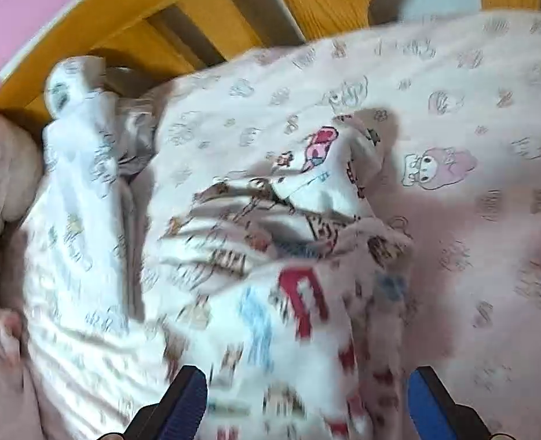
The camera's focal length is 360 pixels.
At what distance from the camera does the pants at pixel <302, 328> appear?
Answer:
15.5 centimeters
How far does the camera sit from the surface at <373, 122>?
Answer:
24.9 centimeters
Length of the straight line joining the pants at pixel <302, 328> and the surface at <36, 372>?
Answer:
45.3 centimeters
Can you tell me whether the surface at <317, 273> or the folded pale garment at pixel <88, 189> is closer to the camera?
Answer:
the surface at <317, 273>
